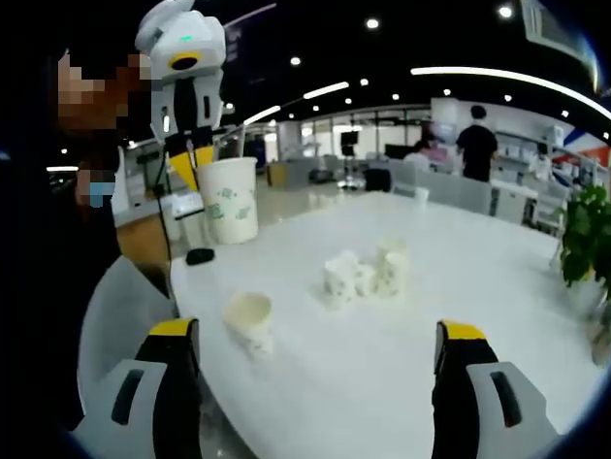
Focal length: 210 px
| range offset the spot at <375, 128> behind the table seen at <461, 287> | 5.41 meters. |
| the spot at <217, 177> depth (from camera) | 0.20 meters. |
| the spot at <299, 209> z-depth | 4.19 meters. |
| camera range gap the spot at <313, 103> over the spot at <259, 252> | 5.43 meters. |
